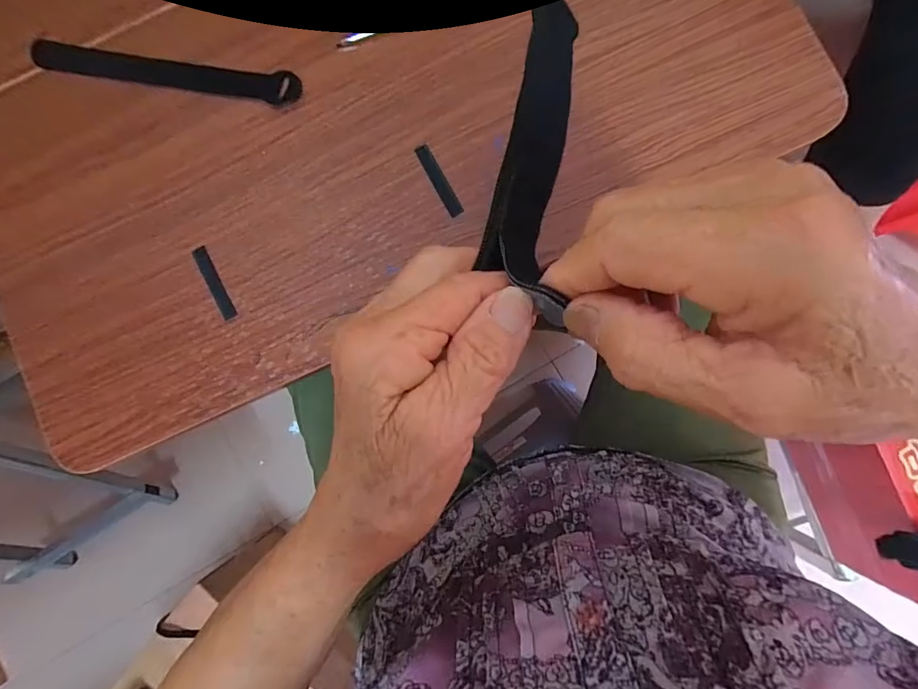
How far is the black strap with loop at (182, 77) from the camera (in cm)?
31.0
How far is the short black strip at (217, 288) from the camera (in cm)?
29.9
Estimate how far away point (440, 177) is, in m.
0.297
